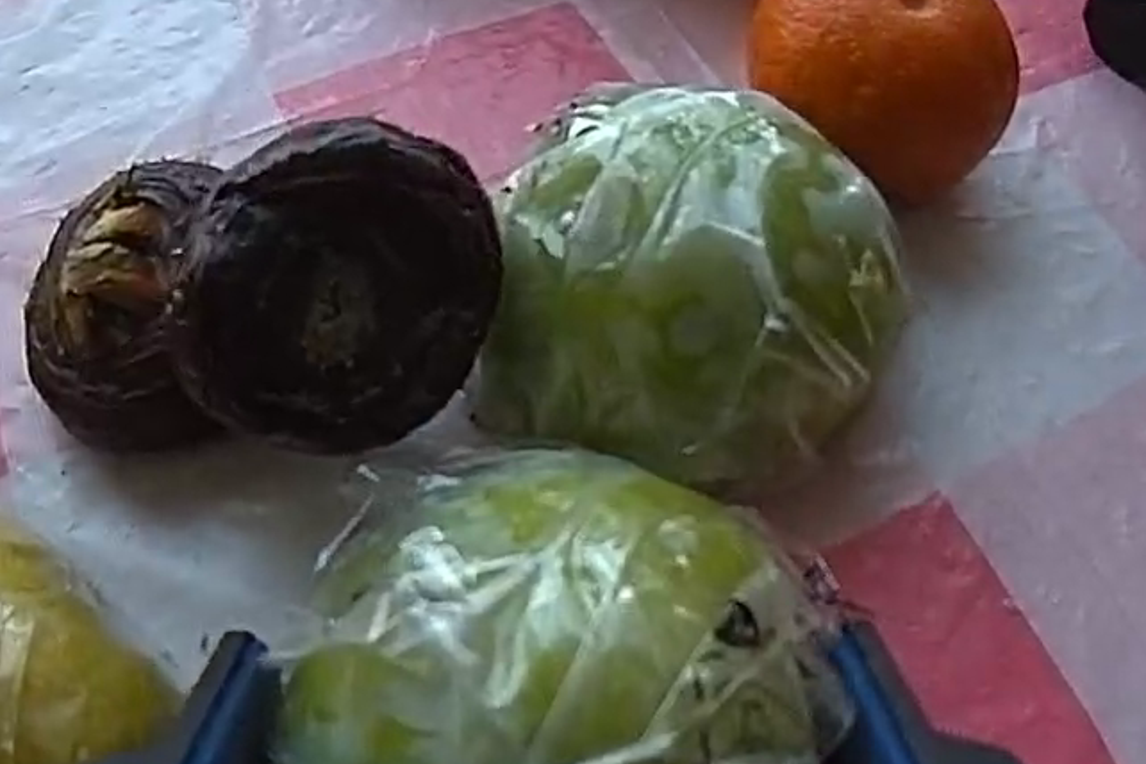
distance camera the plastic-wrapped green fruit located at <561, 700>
3.4 in
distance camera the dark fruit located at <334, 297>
4.7 in
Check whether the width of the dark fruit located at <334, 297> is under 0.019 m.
no
